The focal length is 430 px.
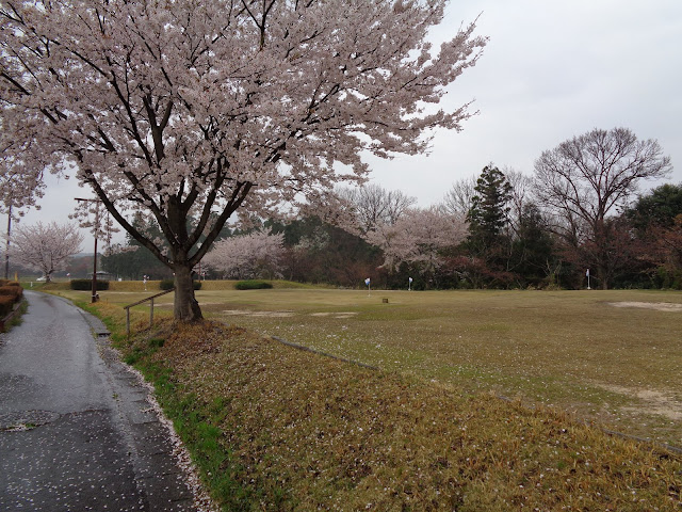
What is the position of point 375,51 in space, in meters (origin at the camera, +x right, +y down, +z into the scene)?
(0.73, -4.27, 9.02)

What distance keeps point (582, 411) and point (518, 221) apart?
44.4 meters

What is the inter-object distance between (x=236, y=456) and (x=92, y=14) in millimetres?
9341

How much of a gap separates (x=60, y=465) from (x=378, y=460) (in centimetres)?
361

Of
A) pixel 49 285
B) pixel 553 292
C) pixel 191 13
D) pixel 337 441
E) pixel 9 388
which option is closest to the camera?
pixel 337 441

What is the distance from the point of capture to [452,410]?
4809 millimetres

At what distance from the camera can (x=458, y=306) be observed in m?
19.7

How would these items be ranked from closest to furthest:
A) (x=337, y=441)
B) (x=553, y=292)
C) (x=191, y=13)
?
(x=337, y=441), (x=191, y=13), (x=553, y=292)

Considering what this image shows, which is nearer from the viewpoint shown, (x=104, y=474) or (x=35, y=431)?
(x=104, y=474)

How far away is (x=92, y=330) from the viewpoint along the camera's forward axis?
15.9 m

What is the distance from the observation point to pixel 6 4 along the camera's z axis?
8898mm

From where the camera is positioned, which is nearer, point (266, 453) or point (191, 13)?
point (266, 453)

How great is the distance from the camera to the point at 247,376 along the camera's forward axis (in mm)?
7059

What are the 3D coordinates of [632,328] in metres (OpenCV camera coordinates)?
(8.14, 2.01, 12.02)

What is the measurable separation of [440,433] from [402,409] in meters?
0.70

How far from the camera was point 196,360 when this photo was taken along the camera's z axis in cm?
874

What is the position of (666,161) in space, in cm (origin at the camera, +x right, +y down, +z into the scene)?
(2981, -864, 3941)

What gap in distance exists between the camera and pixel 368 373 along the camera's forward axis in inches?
251

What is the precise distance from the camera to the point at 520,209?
46594mm

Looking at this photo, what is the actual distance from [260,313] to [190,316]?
702 cm

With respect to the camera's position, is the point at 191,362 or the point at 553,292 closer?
the point at 191,362

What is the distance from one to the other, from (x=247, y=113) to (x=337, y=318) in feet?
28.9

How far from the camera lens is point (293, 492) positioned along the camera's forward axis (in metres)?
4.05
